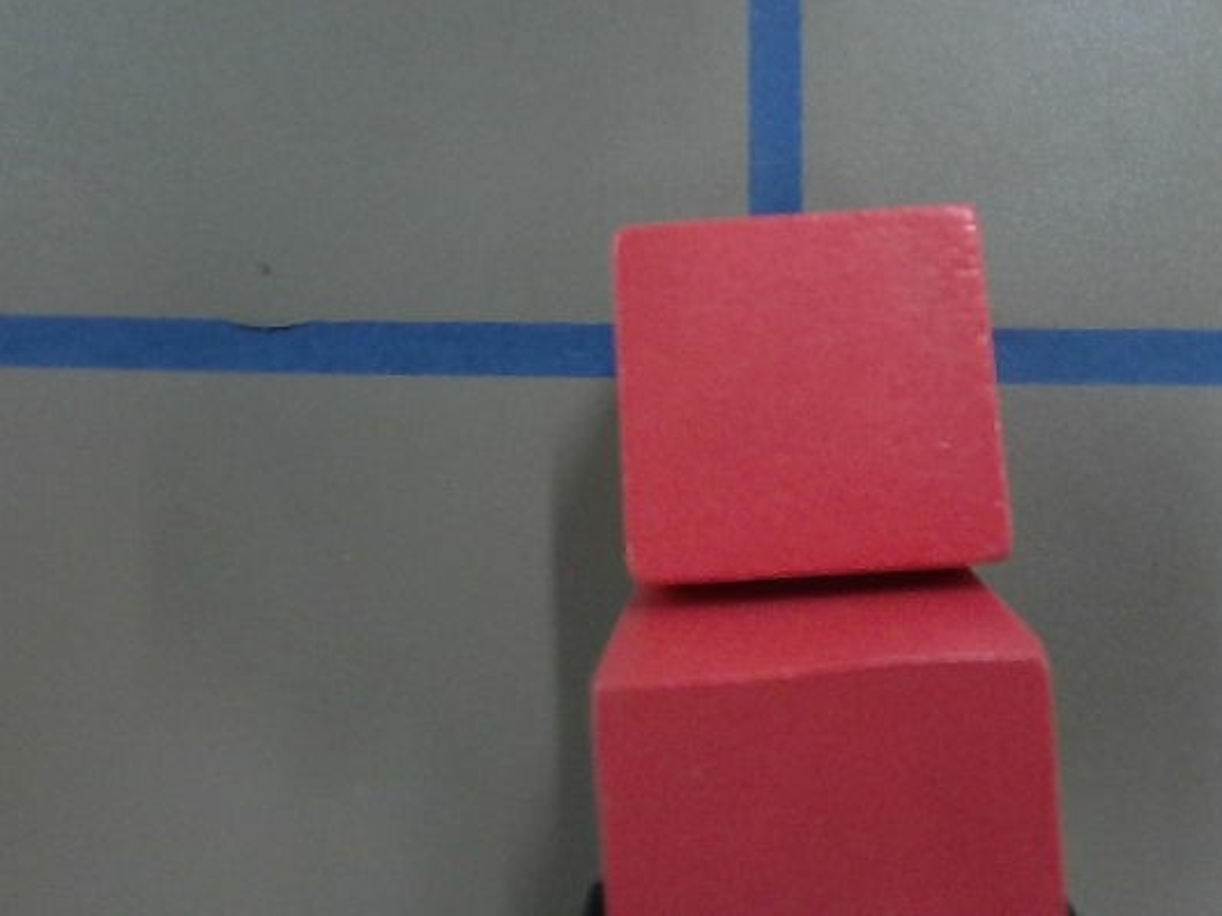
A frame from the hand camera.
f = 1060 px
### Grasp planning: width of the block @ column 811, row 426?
about 2.0 inches

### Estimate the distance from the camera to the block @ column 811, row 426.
about 5.7 inches

